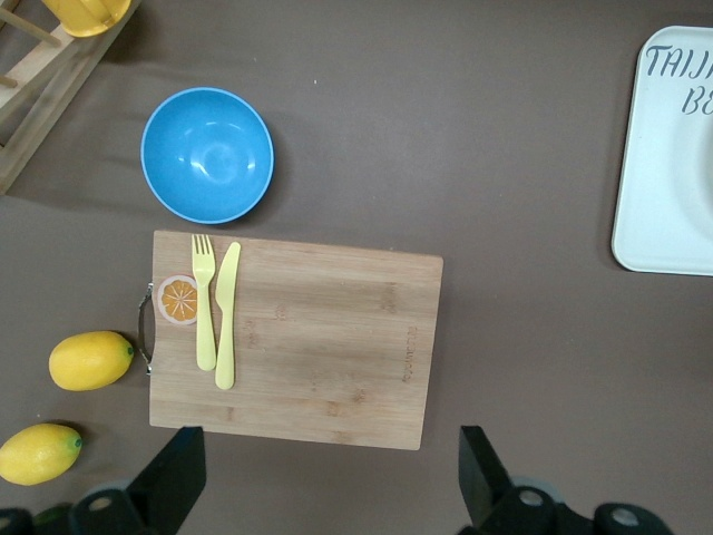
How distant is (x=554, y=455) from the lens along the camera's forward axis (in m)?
0.54

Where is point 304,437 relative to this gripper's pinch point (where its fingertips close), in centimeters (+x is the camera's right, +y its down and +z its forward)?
(-5.6, 13.7, 35.5)

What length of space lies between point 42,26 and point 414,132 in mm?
416

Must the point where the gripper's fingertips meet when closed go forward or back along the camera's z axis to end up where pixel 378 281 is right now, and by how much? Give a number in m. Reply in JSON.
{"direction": "forward", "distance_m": 0.327}

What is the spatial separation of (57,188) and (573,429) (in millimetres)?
674

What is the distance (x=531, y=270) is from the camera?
50.5cm

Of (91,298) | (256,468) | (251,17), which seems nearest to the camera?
(251,17)

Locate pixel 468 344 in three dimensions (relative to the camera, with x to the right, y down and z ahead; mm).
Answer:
(130, 87, 516)

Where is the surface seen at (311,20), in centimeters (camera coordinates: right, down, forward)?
(-5.3, -27.2, 46.2)

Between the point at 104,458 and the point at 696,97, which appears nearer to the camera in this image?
the point at 696,97

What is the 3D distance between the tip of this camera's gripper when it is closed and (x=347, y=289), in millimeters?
331

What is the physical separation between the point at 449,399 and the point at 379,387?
90 millimetres

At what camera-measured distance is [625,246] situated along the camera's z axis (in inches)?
19.67

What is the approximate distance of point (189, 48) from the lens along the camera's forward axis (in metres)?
0.46

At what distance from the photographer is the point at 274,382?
50.9 centimetres

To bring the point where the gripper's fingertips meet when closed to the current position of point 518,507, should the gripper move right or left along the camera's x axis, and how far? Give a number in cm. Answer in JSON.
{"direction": "right", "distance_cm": 4.8}

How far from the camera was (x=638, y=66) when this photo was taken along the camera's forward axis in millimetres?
472

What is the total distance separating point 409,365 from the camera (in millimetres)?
506

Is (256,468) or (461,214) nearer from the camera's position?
(461,214)

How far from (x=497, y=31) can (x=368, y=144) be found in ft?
0.61

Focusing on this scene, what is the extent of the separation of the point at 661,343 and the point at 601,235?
156 mm

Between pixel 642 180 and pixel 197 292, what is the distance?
0.52m

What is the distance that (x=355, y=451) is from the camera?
0.53 m

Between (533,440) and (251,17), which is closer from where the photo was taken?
(251,17)

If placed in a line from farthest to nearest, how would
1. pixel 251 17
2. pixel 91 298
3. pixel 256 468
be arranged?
pixel 256 468, pixel 91 298, pixel 251 17

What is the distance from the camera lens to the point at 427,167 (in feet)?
1.60

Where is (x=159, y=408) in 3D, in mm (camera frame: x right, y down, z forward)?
(-239, 163, 512)
